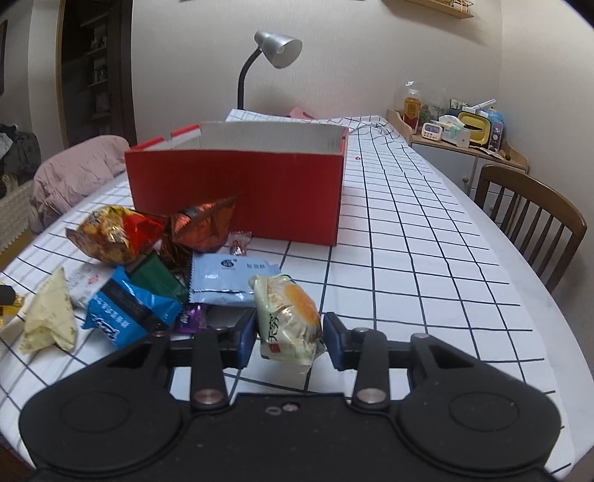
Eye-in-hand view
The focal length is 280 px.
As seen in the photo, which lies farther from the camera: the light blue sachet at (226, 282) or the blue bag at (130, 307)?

light blue sachet

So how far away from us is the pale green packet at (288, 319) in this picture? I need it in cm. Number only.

12.6

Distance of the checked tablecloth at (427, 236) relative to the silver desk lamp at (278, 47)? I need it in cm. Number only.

79.8

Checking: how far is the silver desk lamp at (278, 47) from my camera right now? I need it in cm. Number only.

73.0

